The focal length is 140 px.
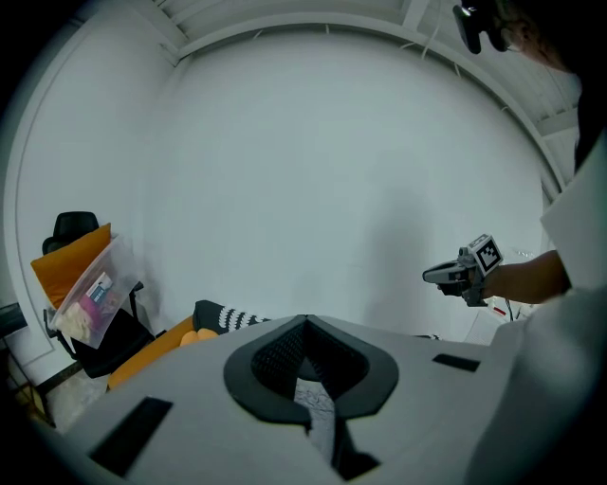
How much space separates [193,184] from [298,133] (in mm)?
678

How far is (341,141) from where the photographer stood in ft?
1.988

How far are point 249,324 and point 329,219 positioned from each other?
0.695 meters

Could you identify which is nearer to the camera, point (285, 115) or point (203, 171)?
point (285, 115)

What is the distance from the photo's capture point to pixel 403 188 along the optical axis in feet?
1.961

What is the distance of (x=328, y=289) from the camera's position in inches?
27.36

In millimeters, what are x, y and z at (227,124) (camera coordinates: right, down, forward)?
(-456, -723, 653)

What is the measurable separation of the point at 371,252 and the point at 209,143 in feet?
3.665

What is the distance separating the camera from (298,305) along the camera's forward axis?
0.720 meters

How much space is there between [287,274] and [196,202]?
2.259 feet

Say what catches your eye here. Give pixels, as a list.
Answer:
- shorts [318, 406]

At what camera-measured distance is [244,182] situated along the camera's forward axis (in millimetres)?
683

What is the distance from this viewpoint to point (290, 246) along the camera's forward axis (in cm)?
69.3

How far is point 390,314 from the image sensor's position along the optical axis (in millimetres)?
671

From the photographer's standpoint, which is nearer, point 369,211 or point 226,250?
point 369,211

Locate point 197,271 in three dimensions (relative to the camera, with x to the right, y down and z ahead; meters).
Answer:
(-0.657, 0.168, 0.772)

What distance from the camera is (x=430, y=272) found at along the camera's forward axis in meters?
0.284
